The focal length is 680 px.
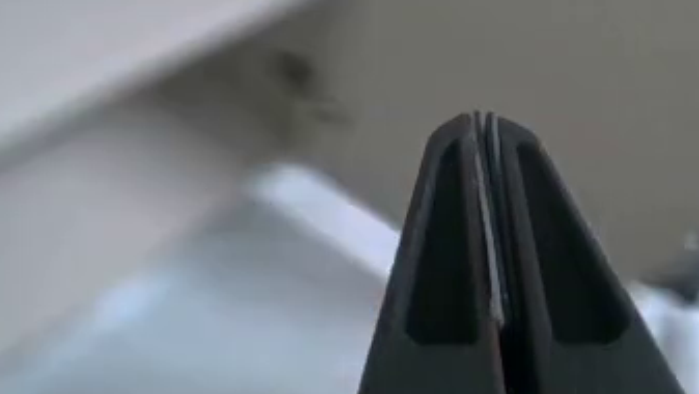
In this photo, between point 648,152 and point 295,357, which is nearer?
point 648,152

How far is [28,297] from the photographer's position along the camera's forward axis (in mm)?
670

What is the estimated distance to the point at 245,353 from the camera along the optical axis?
0.823 m

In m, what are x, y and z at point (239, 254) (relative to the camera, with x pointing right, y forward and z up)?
(-0.136, 0.890, -0.071)

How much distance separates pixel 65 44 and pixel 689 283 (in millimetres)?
939

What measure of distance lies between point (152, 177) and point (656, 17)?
534 millimetres

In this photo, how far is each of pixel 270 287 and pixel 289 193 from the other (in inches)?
5.69

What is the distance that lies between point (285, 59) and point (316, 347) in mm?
350

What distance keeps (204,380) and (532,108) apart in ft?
1.549

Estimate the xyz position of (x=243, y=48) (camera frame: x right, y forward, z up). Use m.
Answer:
(-0.113, 0.757, 0.162)

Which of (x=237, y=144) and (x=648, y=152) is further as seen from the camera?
(x=237, y=144)

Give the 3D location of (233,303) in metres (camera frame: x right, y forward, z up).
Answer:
(-0.137, 0.851, -0.128)

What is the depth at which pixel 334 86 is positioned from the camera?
71.9 centimetres

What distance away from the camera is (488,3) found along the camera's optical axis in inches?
22.02

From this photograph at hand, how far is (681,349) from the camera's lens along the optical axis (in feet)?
3.142

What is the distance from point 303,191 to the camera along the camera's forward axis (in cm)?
96.5

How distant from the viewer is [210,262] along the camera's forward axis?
0.872 meters

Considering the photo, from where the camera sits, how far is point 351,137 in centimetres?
76.0

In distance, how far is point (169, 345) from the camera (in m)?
0.803

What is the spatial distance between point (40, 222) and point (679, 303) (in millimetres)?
878
